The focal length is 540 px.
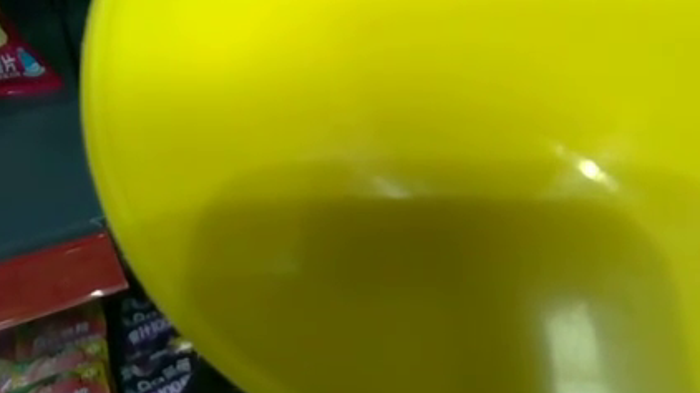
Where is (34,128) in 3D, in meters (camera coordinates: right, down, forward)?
(-0.229, -0.049, 0.395)

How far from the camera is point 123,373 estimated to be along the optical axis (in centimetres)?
68.6

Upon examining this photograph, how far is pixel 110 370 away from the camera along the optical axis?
27.13 inches

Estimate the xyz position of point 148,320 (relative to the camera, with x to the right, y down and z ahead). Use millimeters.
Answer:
(-278, 173, 732)

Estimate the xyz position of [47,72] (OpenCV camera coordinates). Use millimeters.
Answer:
(-235, -96, 428)

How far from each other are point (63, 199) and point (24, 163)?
5.5 centimetres

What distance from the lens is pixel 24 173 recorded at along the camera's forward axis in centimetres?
35.9

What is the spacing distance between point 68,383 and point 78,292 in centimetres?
39.9

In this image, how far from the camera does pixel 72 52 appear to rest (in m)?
0.476

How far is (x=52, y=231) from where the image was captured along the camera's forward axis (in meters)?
0.320

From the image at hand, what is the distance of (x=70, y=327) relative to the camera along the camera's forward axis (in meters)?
0.727

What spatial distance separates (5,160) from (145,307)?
0.421m

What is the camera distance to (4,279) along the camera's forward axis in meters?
0.310

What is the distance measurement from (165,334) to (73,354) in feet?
0.377

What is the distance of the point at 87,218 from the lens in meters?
0.327

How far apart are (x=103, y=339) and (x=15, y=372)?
0.110 m

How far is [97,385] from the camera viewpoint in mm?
644
